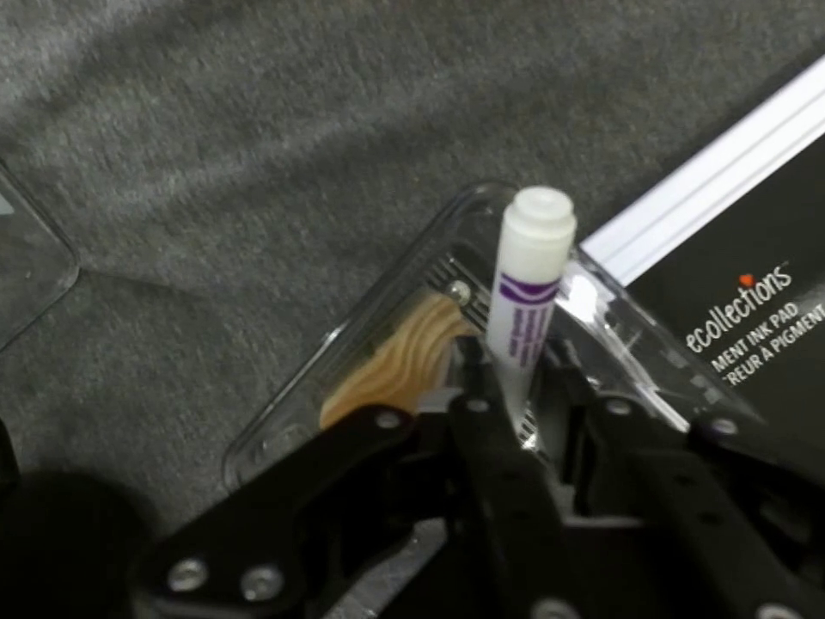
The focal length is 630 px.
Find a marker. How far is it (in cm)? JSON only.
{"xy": [537, 222], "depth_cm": 12.6}
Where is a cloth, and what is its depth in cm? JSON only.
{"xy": [240, 140], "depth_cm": 22.3}
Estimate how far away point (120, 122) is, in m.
0.222
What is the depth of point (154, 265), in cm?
22.7
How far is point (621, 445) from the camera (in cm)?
11.2
